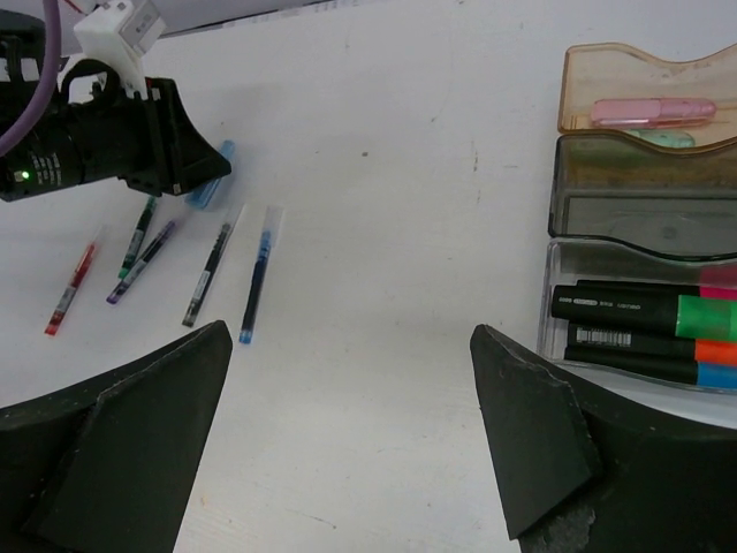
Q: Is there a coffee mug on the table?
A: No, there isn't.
Q: Compute the distance along the gripper's forward axis from the finger tips to the dark smoky tray seen at (x=645, y=213). Answer in a sentence.
A: Moving straight along its axis, the tool tip reaches the level of the dark smoky tray seen at (x=645, y=213) after 17.2 centimeters.
Q: In this image, is the amber tray seen at (x=576, y=86) less than 70 centimeters from the tips of the fingers?
A: yes
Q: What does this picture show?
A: A robot gripper's black fingers are over a white table with several slim pens, three translucent trays holding markers and other items, and another black robot gripper at the upper left.
